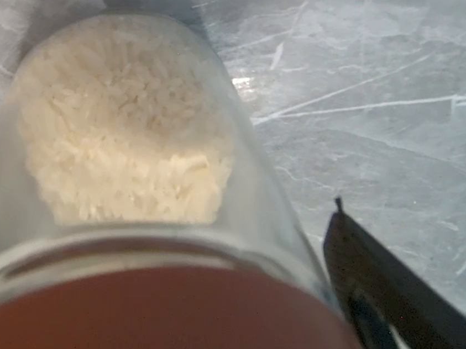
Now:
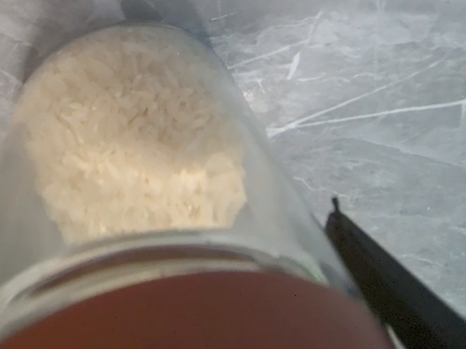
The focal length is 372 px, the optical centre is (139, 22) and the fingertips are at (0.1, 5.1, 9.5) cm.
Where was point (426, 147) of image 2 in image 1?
[413, 141]
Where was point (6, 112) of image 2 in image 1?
out of view
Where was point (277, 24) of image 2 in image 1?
[260, 13]
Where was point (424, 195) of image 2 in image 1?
[410, 189]
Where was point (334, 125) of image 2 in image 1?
[318, 116]
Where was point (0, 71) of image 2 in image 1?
out of view
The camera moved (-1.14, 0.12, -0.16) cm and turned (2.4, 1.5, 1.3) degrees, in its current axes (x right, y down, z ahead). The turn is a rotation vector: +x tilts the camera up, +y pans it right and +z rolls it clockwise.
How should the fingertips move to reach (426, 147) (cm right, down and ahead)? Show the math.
In image 1: (413, 141)
Lens distortion: small
With the camera's turn undone = (413, 141) rotated by (-2.4, -1.5, -1.3) degrees = (405, 150)
Shift in x = 405 - 426 = -21 px
Pixels from centre = 405 - 139 = 266 px
Depth = (focal length × move right - pixels from centre × move ahead) / shift = (372 × (-1.14) - 266 × (-0.16)) / (-21) = (-424.08 - (-42.56)) / (-21) = -381.52 / (-21) = 18.2 cm
Right of the camera ≈ 14.1 cm
Down from the camera ≈ 5.7 cm
Offset = (right, down, depth) - fingertips = (14.1, 5.7, 18.2) - (0.1, 5.1, 9.5) = (14.0, 0.6, 8.7) cm
Between the fingers? no
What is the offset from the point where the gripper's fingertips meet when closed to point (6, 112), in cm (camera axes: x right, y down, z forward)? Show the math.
In image 1: out of view, so can't triangulate
Estimated depth ≈ 14.8 cm
Right of the camera ≈ -5.3 cm
Down from the camera ≈ 3.4 cm
Offset = (right, down, depth) - fingertips = (-5.3, 3.4, 14.8) - (0.1, 5.1, 9.5) = (-5.4, -1.7, 5.3) cm
Between the fingers? no
